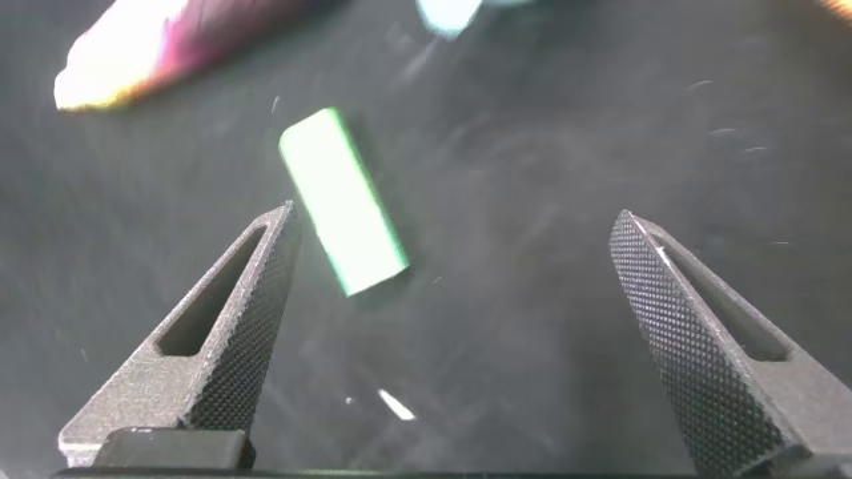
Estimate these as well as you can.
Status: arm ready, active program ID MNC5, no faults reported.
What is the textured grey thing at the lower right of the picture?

It is one of the gripper's fingers.

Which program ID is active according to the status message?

The active program ID is MNC5.

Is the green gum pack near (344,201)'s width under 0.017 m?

no

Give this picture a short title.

Open gripper above a dark surface

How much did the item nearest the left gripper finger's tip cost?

The photo doesn't show its price, so I can't tell.

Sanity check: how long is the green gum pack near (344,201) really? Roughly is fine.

I'd put the green gum pack near (344,201) at 0.08 m.

